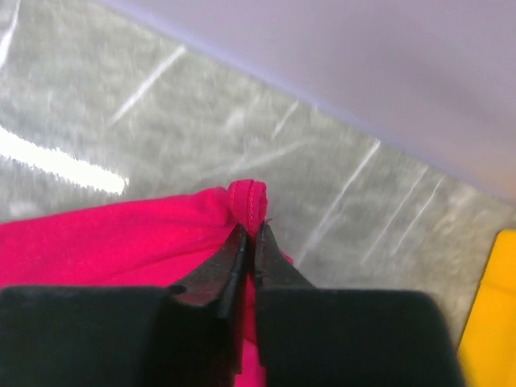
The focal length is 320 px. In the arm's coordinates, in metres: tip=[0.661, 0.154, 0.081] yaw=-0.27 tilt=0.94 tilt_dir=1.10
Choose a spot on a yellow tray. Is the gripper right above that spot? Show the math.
Yellow tray: at (493, 294)
Going straight down, the gripper lands at: (233, 223)
Offset right in the image ≈ 0.196 m
Offset up in the image ≈ -0.057 m
Image right, in the arm's axes = (cos(yaw), sin(yaw)) = (cos(-0.27), sin(-0.27)) = (0.964, -0.267)
Image up, in the arm's axes = (-sin(yaw), cos(yaw)) = (0.267, 0.964)
Move = offset right × image right + offset up × image up = 0.196 × (0.964, -0.267) + (-0.057) × (0.267, 0.964) = (0.174, -0.107) m
Goal = tip + move = (0.661, 0.154) + (0.174, -0.107) = (0.835, 0.047) m
Length of the move = √(0.174² + (-0.107)²) = 0.204 m
Lined up (within 0.02 m)? 0.204 ≥ 0.02, so no
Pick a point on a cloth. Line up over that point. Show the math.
Cloth: at (146, 242)
Going straight down, the gripper lands at: (233, 223)
Offset right in the image ≈ -0.052 m
Offset up in the image ≈ -0.009 m
Image right, in the arm's axes = (cos(yaw), sin(yaw)) = (cos(-0.27), sin(-0.27)) = (0.964, -0.267)
Image up, in the arm's axes = (-sin(yaw), cos(yaw)) = (0.267, 0.964)
Move = offset right × image right + offset up × image up = -0.052 × (0.964, -0.267) + (-0.009) × (0.267, 0.964) = (-0.053, 0.005) m
Goal = tip + move = (0.661, 0.154) + (-0.053, 0.005) = (0.608, 0.159) m
Length of the move = √((-0.053)² + 0.005²) = 0.053 m
Lined up before moving (within 0.02 m)? 0.053 ≥ 0.02, so no
